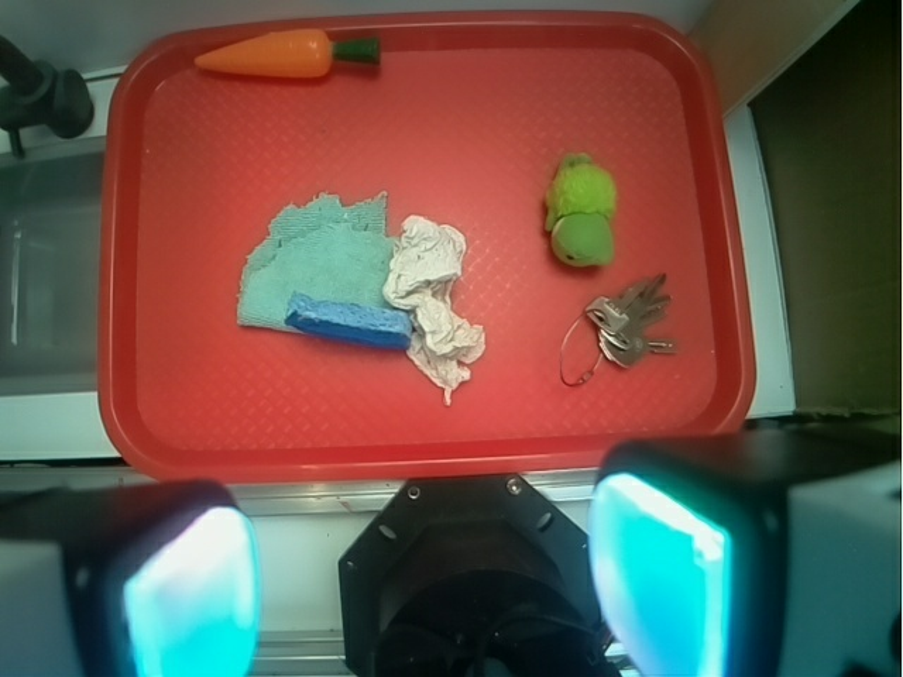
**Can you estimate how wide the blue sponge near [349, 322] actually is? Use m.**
Best guess: 0.023 metres.

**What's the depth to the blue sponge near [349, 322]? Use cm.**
Estimated at 26.4 centimetres.

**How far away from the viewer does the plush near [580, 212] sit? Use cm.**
27.3 centimetres.

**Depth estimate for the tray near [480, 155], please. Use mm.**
I'd estimate 307 millimetres.

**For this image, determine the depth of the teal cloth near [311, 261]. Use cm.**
Looks like 29.4 centimetres.

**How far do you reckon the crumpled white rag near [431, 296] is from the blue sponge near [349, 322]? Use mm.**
I'd say 50 millimetres.

